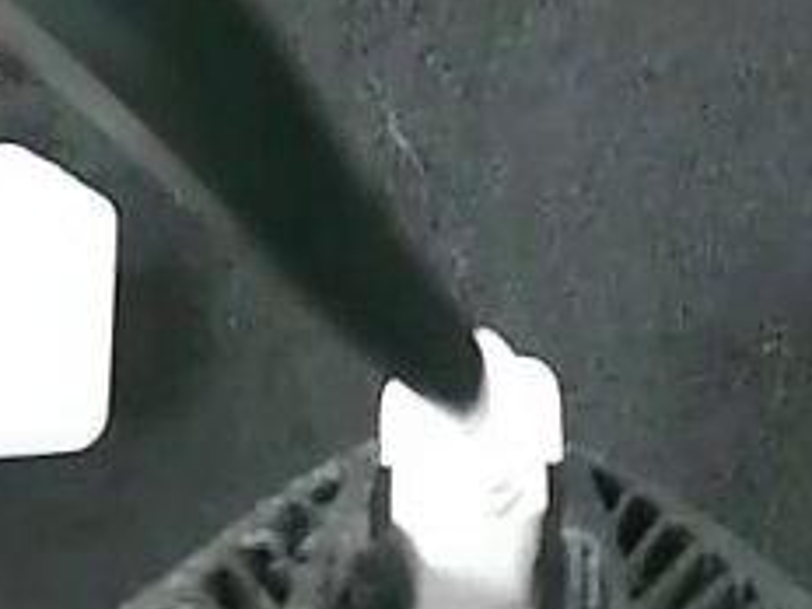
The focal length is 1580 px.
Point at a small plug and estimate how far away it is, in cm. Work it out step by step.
Location: (467, 442)
Endpoints: (390, 498), (547, 498)
Size in pixels = 547 − 390 = 157 px
Real size ≈ 1.2 cm
Distance = focal length × real size ÷ size in pixels = 1580 × 1.2 ÷ 157 = 12.1 cm
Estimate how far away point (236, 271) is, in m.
0.187
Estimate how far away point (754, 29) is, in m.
0.197
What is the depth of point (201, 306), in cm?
18.6
